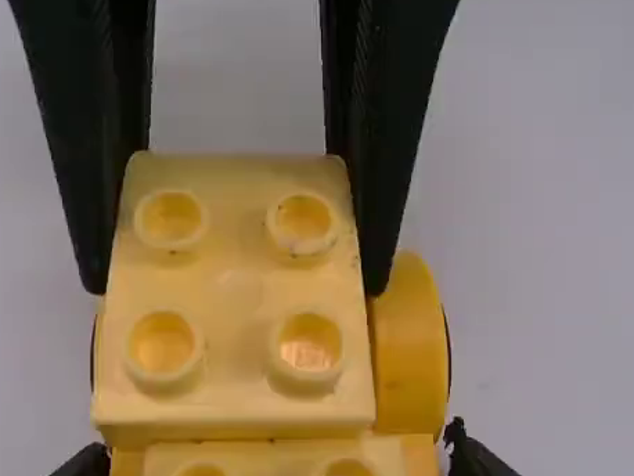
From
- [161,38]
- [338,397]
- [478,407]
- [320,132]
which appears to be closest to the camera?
[338,397]

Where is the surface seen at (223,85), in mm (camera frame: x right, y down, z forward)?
(-30, -48, 172)

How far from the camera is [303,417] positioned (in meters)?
0.060

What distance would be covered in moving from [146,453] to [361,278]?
36 millimetres

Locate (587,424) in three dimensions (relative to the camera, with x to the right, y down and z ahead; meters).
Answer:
(0.055, 0.038, 0.111)

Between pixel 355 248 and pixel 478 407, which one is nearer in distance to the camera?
pixel 355 248

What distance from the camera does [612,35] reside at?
19.9 centimetres

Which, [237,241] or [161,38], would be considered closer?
[237,241]

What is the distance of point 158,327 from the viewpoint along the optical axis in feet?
0.205

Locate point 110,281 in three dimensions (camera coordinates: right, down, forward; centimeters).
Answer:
(-2.6, 0.5, 6.6)

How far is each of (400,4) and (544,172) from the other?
10.7 cm

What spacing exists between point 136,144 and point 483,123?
0.115 m

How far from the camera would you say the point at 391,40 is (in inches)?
2.54

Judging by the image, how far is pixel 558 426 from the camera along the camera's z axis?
0.361 ft

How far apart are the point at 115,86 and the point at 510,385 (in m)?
0.096

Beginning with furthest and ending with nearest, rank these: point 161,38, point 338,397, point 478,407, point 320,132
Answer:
point 161,38
point 320,132
point 478,407
point 338,397

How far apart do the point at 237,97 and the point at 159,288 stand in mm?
115

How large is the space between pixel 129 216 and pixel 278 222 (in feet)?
0.065

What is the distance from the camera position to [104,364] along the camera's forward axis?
0.195 feet

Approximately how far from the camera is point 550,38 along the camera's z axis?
0.646 ft

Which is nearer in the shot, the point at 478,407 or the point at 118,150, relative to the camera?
the point at 118,150

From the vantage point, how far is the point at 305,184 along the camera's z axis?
77mm

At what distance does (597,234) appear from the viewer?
0.467 ft
